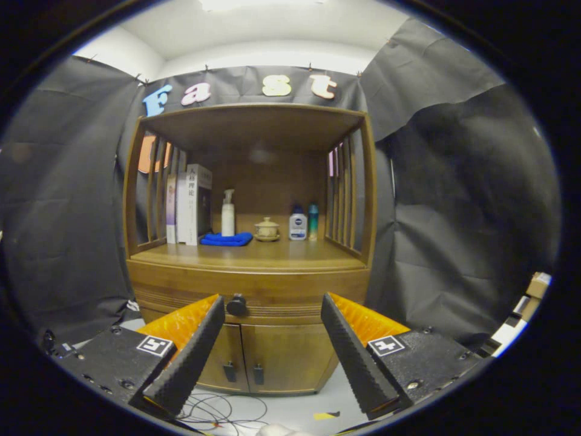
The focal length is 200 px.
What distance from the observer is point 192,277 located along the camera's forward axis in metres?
0.34

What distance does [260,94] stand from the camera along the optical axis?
1012 mm

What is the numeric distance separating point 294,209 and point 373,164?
1.217 ft

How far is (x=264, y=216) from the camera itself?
70.7 centimetres

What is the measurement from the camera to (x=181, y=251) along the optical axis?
44.3cm

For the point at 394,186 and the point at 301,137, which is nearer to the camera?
the point at 301,137

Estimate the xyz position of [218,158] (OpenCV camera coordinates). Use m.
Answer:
(-0.271, -0.264, 0.679)

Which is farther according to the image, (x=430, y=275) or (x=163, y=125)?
(x=430, y=275)

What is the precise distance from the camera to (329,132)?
0.48 m

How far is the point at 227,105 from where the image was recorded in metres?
0.34

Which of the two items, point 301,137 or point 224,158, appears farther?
point 224,158

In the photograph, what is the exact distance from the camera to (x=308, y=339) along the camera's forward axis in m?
0.37

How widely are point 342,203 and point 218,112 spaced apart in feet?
1.42

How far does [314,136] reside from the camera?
531 mm

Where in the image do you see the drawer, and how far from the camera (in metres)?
(252, 290), 0.352 metres

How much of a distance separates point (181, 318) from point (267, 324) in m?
0.33

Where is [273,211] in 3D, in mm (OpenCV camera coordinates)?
(-63, -29, 710)

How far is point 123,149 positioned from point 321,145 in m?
1.34

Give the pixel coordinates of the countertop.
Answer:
(252,254)
